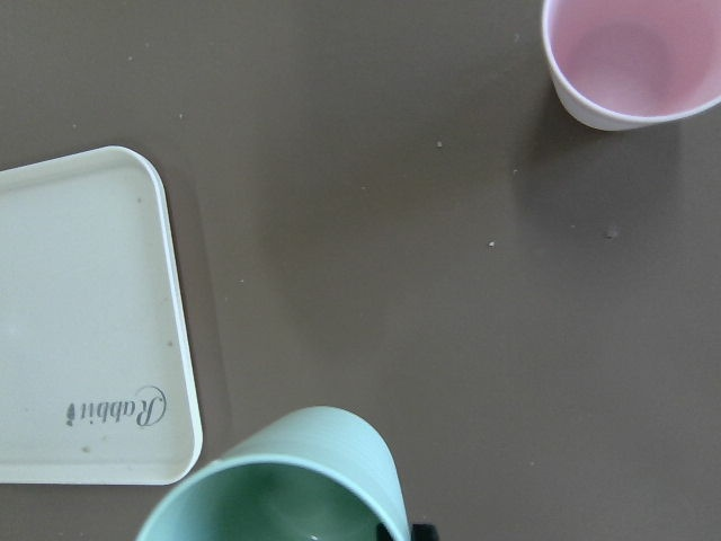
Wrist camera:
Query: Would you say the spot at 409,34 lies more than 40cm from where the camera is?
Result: no
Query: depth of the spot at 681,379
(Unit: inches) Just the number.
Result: 10.3
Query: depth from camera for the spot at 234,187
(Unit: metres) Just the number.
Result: 0.322
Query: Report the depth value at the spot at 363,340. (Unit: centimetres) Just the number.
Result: 30.6
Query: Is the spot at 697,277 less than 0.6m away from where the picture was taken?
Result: yes
